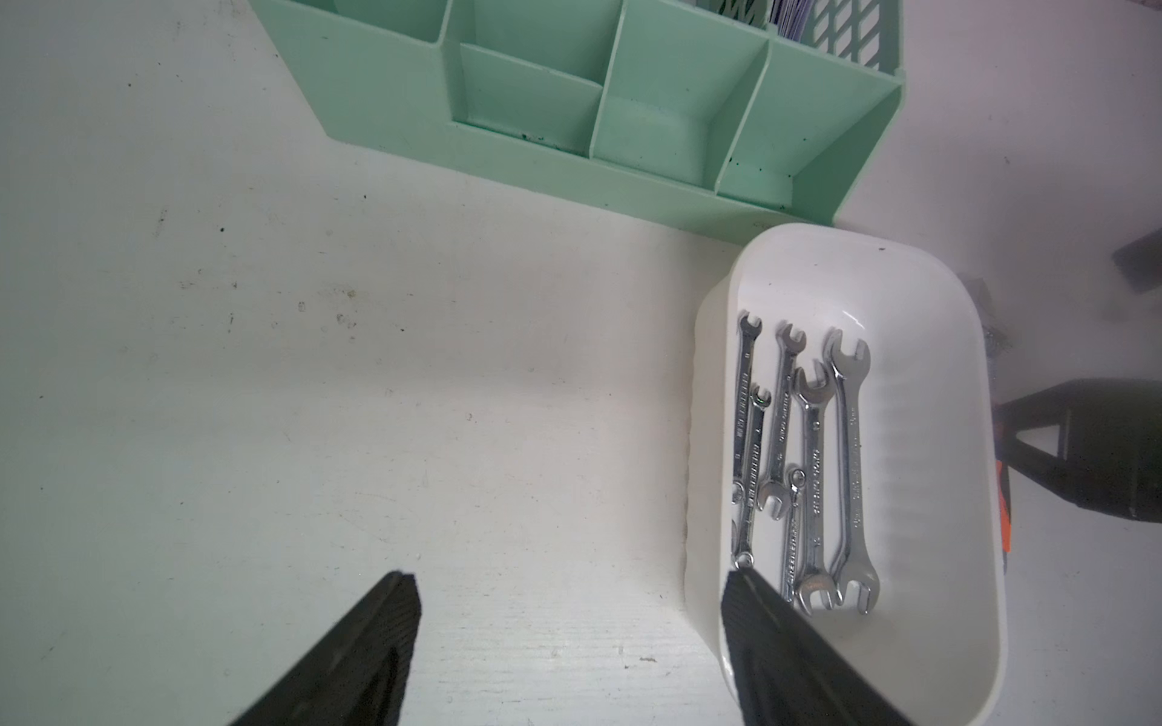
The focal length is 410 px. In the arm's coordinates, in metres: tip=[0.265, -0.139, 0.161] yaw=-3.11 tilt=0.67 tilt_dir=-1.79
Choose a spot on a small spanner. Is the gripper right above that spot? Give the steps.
Small spanner: pixel (772, 490)
Spot straight below the gripper: (527, 496)
Offset right in the image ≈ 0.160 m
Offset up in the image ≈ -0.001 m
Image right, in the arm's axes = (cos(yaw), sin(yaw)) = (cos(-3.11), sin(-3.11)) = (-1.000, -0.032)
Image up, in the arm's axes = (-sin(yaw), cos(yaw)) = (0.032, -1.000)
Move = offset right · image right + offset up · image up = 0.160 · (-1.000, -0.032) + (-0.001) · (0.032, -1.000) = (-0.160, -0.004) m
Goal = tip + move = (0.265, -0.139) + (-0.160, -0.004) = (0.105, -0.143) m
Distance to move = √((-0.160)² + (-0.004)²) = 0.160 m
Lined up (within 0.02 m)? 0.160 ≥ 0.02, so no
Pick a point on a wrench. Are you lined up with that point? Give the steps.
Wrench: pixel (817, 581)
Spot straight below the gripper: (527, 496)
Offset right in the image ≈ 0.187 m
Offset up in the image ≈ -0.055 m
Image right, in the arm's axes = (cos(yaw), sin(yaw)) = (cos(-3.11), sin(-3.11)) = (-1.000, -0.032)
Image up, in the arm's axes = (-sin(yaw), cos(yaw)) = (0.032, -1.000)
Move = offset right · image right + offset up · image up = 0.187 · (-1.000, -0.032) + (-0.055) · (0.032, -1.000) = (-0.189, 0.049) m
Goal = tip + move = (0.265, -0.139) + (-0.189, 0.049) = (0.076, -0.090) m
Distance to move = √((-0.189)² + 0.049²) = 0.195 m
Lined up (within 0.02 m)? 0.195 ≥ 0.02, so no
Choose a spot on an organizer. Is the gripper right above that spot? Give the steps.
Organizer: pixel (647, 109)
Spot straight below the gripper: (527, 496)
Offset right in the image ≈ 0.074 m
Offset up in the image ≈ 0.233 m
Image right, in the arm's axes = (cos(yaw), sin(yaw)) = (cos(-3.11), sin(-3.11)) = (-1.000, -0.032)
Image up, in the arm's axes = (-sin(yaw), cos(yaw)) = (0.032, -1.000)
Move = offset right · image right + offset up · image up = 0.074 · (-1.000, -0.032) + 0.233 · (0.032, -1.000) = (-0.067, -0.235) m
Goal = tip + move = (0.265, -0.139) + (-0.067, -0.235) = (0.198, -0.374) m
Distance to move = √((-0.067)² + (-0.235)²) = 0.244 m
Lined up (within 0.02 m)? 0.244 ≥ 0.02, so no
